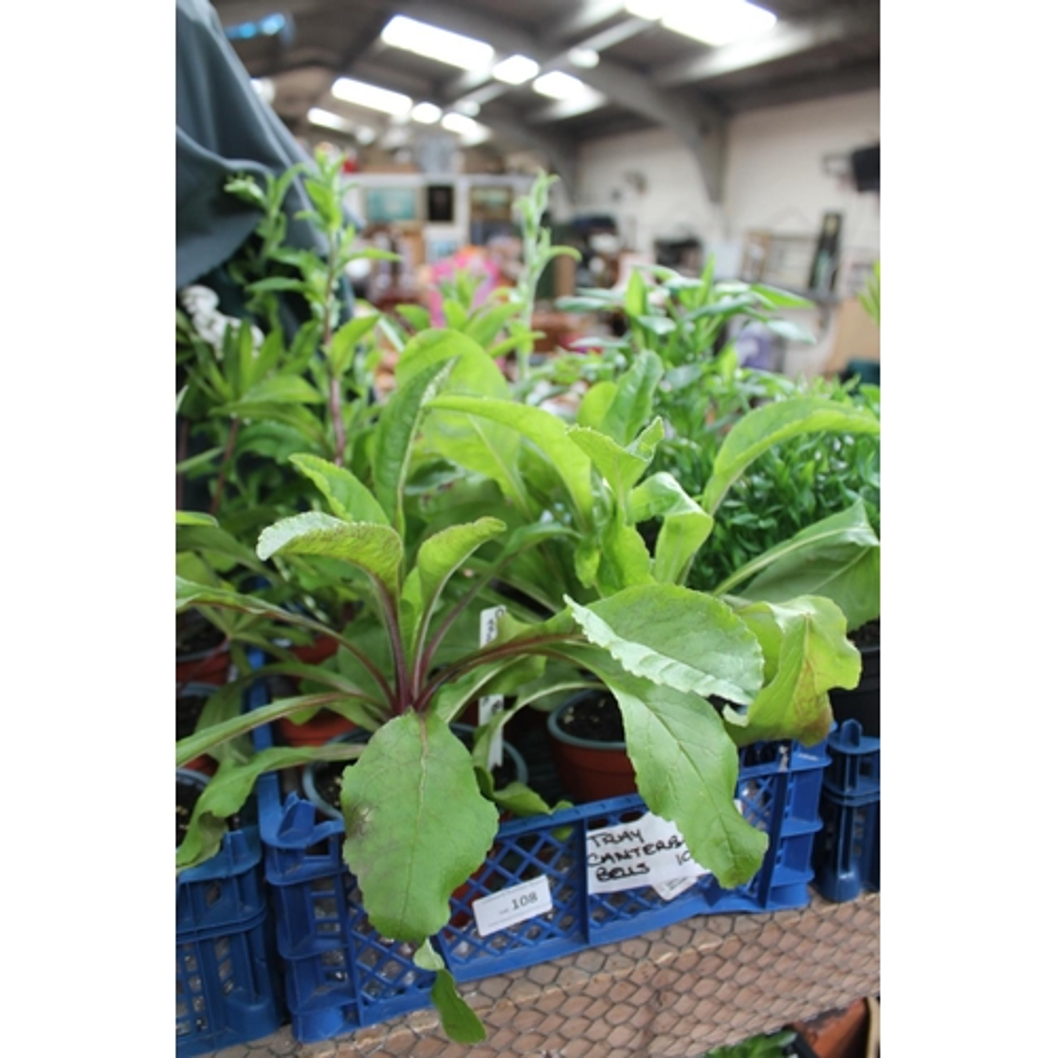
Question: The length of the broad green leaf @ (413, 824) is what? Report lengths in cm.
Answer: 12.7 cm.

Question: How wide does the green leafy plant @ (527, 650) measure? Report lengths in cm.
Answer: I'd say 41.8 cm.

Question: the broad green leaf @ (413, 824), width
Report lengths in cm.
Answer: Around 8.4 cm across.

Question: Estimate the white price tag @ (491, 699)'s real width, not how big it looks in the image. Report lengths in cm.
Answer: roughly 1.5 cm

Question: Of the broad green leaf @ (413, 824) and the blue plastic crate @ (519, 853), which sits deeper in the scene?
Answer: The blue plastic crate, by depth.

